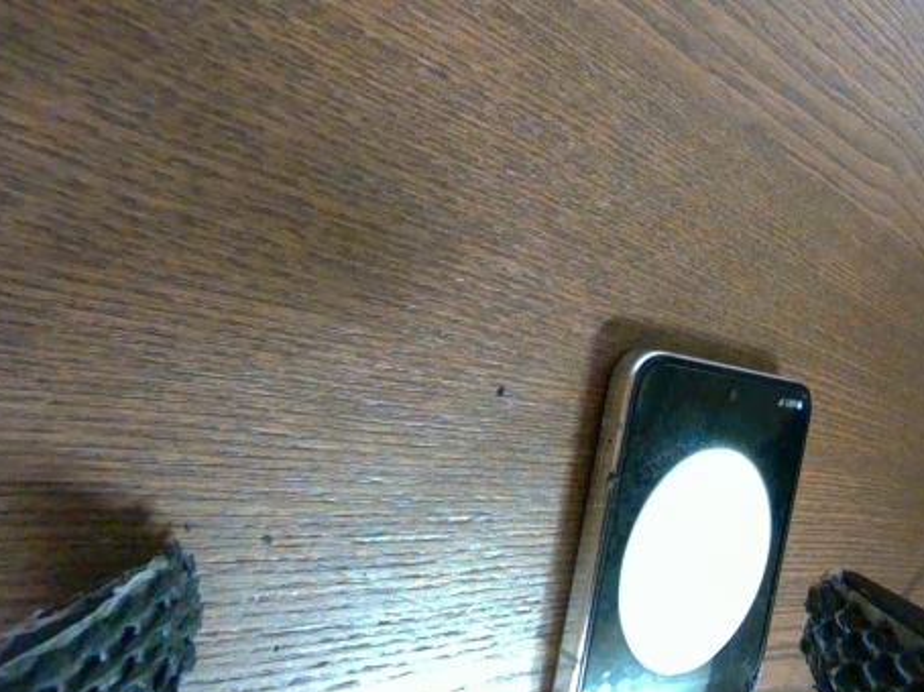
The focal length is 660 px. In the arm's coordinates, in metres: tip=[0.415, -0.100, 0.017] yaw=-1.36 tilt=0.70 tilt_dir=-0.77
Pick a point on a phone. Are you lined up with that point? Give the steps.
Phone: pixel (697, 534)
Going straight down, the gripper lands at: (409, 538)
Offset right in the picture: about 0.071 m
Offset up in the picture: about -0.011 m
Picture right, in the arm's axes = (cos(yaw), sin(yaw)) = (cos(-1.36), sin(-1.36)) = (0.209, -0.978)
Picture up, in the arm's axes = (-sin(yaw), cos(yaw)) = (0.978, 0.209)
Move = offset right * picture right + offset up * picture up = 0.071 * (0.209, -0.978) + (-0.011) * (0.978, 0.209) = (0.004, -0.072) m
Target = tip + move = (0.415, -0.100) + (0.004, -0.072) = (0.419, -0.172) m
Distance to move = sqrt(0.004^2 + (-0.072)^2) = 0.072 m
Lined up (within 0.02 m)? 0.072 >= 0.02, so no
